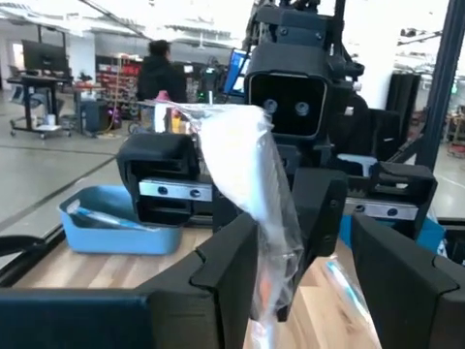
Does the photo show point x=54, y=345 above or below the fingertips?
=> below
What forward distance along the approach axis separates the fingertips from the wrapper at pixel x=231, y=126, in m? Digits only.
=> 0.007
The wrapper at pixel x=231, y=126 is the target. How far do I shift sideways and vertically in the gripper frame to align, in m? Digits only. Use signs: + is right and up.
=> [-0.025, 0.035]
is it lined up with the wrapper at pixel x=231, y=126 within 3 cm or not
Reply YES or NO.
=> NO
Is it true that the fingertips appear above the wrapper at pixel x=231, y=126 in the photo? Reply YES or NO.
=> NO
